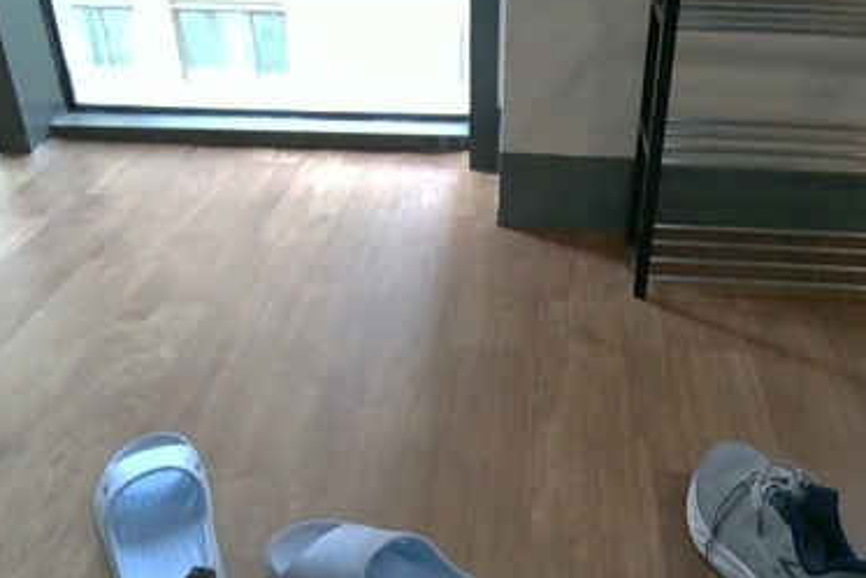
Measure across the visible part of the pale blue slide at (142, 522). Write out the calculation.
True span ≈ 9.5 cm
Opposite edges: (100, 534), (212, 504)
Apparent span = √((212 − 100)² + (534 − 504)²) = 116 px
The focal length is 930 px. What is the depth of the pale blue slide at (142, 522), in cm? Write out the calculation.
Distance from the camera = focal length × true span / apparent span = 930 × 9.5 / 116 = 76.2 cm
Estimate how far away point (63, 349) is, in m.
1.100
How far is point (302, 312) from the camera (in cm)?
119.2
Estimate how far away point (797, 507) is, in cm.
73.9
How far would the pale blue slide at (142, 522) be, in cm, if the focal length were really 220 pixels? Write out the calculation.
Distance from the camera = focal length × true span / apparent span = 220 × 9.5 / 116 = 18.0 cm
